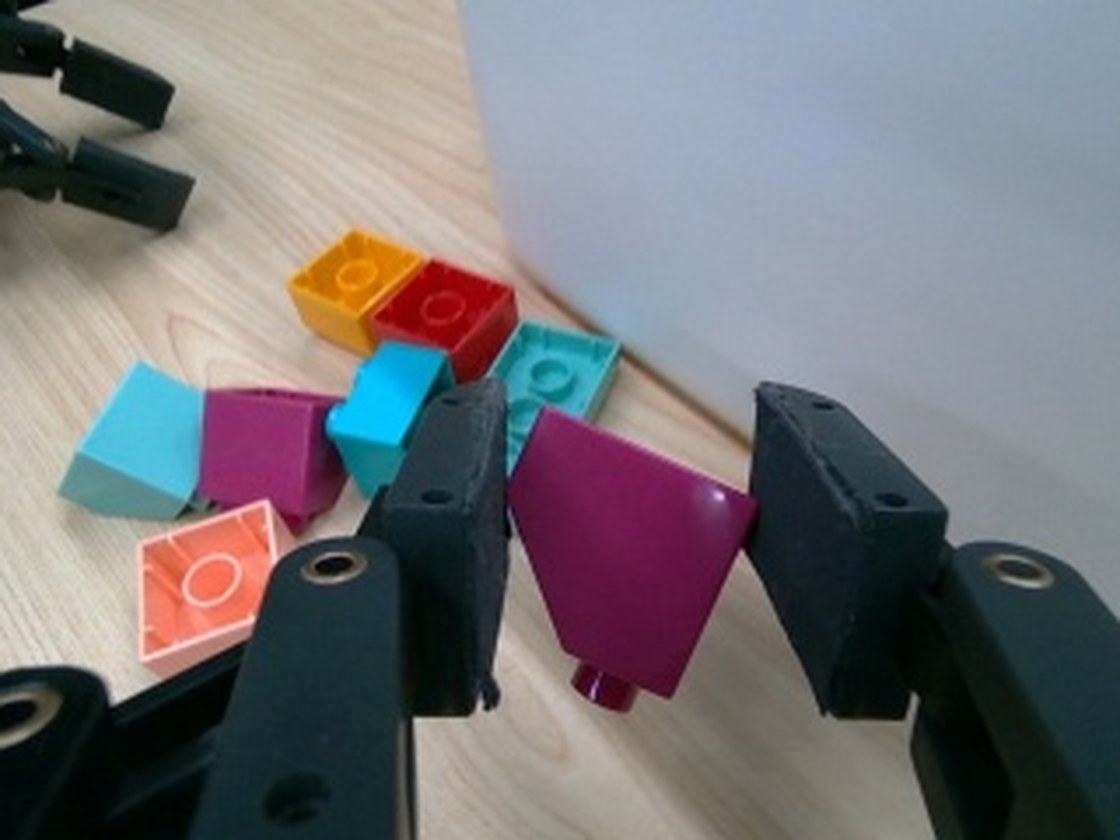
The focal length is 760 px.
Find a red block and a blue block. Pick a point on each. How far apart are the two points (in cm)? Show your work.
Red block: at (449, 313), depth ≈ 23.0 cm
Blue block: at (134, 463), depth ≈ 19.4 cm
Offset in the image plane ≈ 8.7 cm
Depth offset = 23.0 − 19.4 = 3.6 cm
Straight-line distance = √(offset in the image plane² + depth offset²) = √(8.7² + 3.6²) = 9.4 cm
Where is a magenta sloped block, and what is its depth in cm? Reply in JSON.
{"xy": [635, 526], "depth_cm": 9.6}
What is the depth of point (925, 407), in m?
0.14
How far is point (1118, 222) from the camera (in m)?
0.10
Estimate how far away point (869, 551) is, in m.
0.07
